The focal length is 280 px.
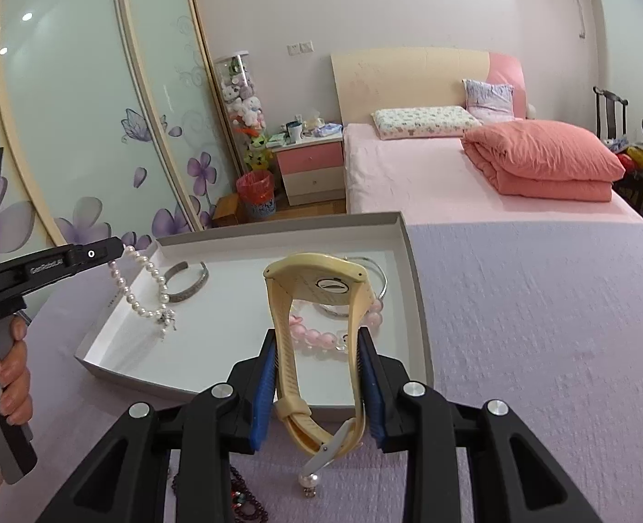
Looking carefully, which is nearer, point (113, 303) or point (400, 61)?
point (113, 303)

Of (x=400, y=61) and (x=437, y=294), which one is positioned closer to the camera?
(x=437, y=294)

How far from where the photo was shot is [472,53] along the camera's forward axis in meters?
1.414

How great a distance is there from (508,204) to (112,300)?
113.6 cm

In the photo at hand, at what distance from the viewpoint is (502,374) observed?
0.542 feet

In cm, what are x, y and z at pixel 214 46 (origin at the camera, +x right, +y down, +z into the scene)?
(-79.7, -161.5, 155.1)

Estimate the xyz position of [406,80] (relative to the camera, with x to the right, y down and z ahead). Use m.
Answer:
(0.598, -1.265, 1.620)

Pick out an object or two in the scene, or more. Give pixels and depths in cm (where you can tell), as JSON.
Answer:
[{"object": "tray", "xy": [404, 243], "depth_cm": 26.8}, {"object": "thin bangle", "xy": [379, 270]}, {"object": "cream watch", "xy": [315, 289], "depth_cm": 12.2}, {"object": "pink beads", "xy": [315, 336], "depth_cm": 21.4}]

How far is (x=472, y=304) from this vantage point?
0.726ft

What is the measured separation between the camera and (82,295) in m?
0.343

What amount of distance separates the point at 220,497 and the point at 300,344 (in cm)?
18.3

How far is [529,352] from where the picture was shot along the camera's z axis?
17.1 centimetres

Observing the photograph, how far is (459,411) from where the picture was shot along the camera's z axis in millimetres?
67

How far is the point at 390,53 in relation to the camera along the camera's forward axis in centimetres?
152.3

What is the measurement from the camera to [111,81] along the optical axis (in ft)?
2.682

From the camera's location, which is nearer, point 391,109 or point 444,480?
point 444,480

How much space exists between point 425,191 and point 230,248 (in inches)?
34.34

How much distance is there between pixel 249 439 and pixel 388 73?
2.111m
